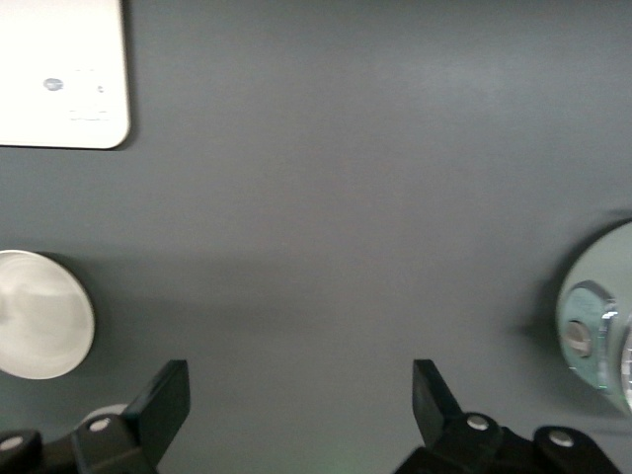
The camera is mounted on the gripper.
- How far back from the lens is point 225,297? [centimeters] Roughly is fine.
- Roughly 55 centimeters.
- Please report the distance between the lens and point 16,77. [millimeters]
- 496 millimeters.
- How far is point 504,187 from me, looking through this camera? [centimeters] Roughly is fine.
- It's about 48 centimeters away.
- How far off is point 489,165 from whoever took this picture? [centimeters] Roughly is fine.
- Roughly 48 centimeters.
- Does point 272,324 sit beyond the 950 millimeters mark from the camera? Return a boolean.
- False
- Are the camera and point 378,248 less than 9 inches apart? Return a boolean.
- False
